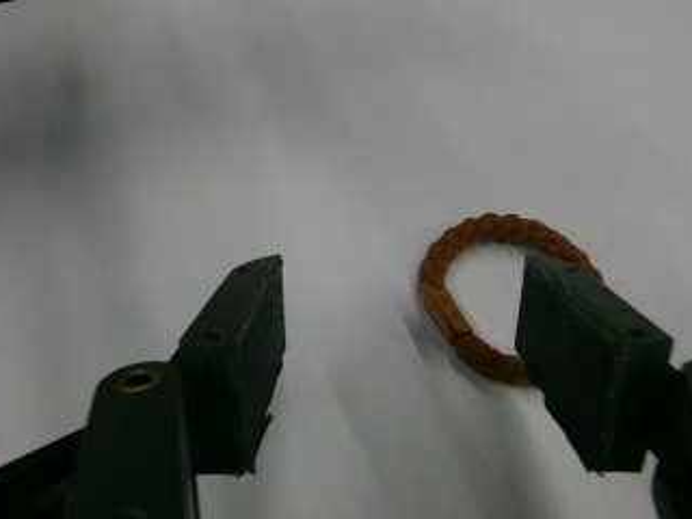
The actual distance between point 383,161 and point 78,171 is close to 4.3 inches.
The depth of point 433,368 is 4.9 inches.
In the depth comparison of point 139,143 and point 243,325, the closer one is point 243,325.
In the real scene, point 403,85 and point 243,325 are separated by 5.7 inches, point to point.
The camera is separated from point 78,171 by 6.7 inches.
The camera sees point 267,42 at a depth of 8.2 inches.
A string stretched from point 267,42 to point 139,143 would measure 2.9 inches.
